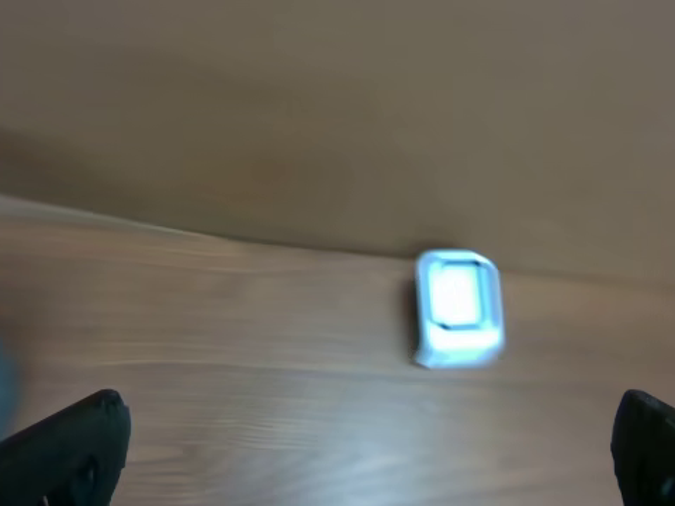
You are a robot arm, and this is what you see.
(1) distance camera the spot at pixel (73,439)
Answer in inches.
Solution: 3 in.
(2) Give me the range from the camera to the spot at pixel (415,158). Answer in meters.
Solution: 0.48 m.
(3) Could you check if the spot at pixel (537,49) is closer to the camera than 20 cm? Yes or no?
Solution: No.
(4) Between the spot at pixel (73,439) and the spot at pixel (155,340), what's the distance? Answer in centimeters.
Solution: 49 cm.
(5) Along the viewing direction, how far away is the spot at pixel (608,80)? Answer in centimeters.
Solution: 37 cm.
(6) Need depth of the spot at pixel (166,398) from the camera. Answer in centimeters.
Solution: 51 cm.
